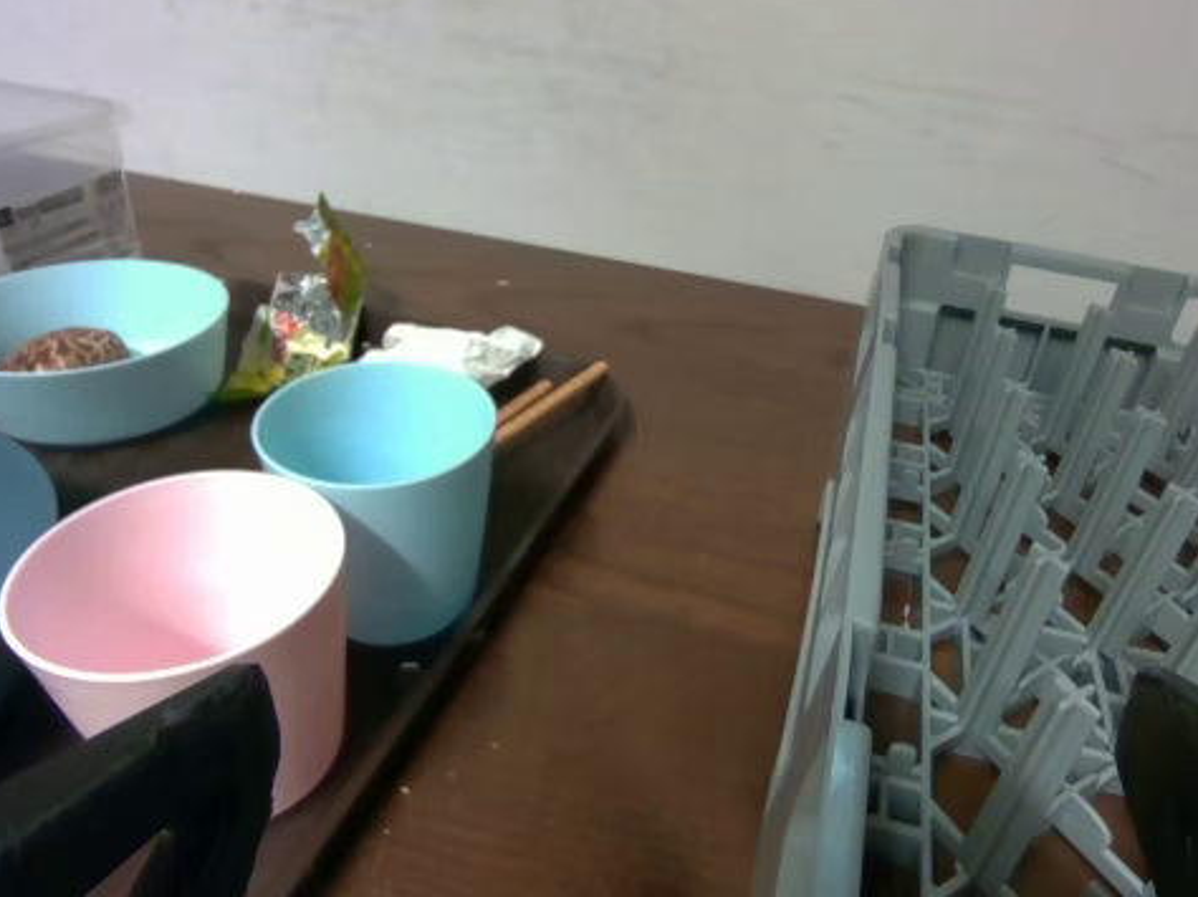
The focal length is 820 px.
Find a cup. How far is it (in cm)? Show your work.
Pixel: (375, 430)
Opposite edges: (343, 367), (467, 608)
Size in the image = √((467 − 343)² + (608 − 367)²) = 271 px
True size ≈ 9.9 cm
Depth = focal length × true size ÷ size in the image = 820 × 9.9 ÷ 271 = 30.0 cm
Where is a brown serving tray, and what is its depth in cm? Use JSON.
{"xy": [544, 468], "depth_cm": 39.6}
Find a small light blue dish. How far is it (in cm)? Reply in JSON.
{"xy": [155, 301], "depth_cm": 42.5}
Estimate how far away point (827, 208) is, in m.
0.579
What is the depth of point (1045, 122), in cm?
52.4
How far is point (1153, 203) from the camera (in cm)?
53.6
